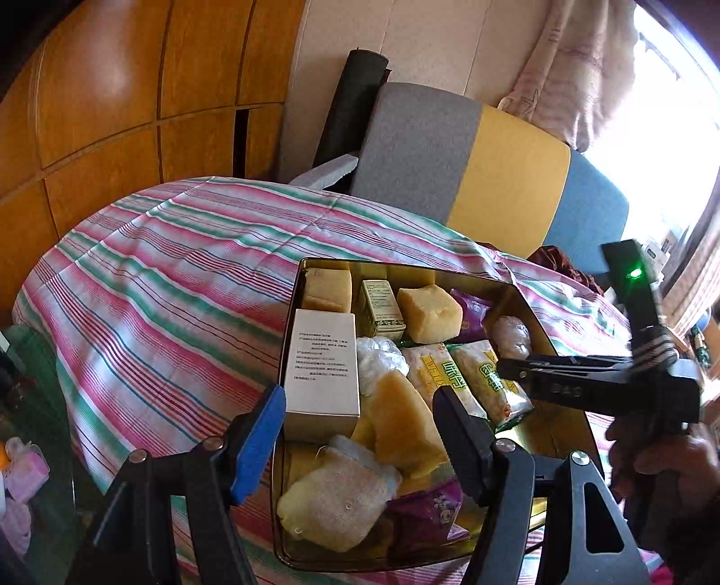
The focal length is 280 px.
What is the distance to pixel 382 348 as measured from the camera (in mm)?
237

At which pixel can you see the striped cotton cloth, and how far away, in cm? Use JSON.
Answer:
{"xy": [171, 279], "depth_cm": 29.2}

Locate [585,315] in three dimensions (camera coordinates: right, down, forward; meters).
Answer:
(0.437, 0.002, 0.398)

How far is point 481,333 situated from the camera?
11.43 inches

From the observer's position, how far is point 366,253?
401mm

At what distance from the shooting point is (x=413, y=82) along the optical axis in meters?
0.840

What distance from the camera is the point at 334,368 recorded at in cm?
18.7

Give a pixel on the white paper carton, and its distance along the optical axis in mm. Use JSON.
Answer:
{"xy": [322, 365], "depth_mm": 188}

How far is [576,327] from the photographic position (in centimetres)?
37.9

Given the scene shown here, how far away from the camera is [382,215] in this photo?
0.478 m

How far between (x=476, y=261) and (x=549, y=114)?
91.1cm

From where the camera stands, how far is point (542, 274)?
513 millimetres

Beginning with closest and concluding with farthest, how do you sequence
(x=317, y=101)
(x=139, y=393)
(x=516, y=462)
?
(x=516, y=462) → (x=139, y=393) → (x=317, y=101)

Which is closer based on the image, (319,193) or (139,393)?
(139,393)

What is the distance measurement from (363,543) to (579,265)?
1.162 metres

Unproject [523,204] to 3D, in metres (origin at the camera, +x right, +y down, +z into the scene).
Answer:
(0.590, -0.392, 0.802)

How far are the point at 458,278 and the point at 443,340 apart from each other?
0.090m

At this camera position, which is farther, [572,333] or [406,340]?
[572,333]

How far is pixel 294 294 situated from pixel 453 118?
92.5cm
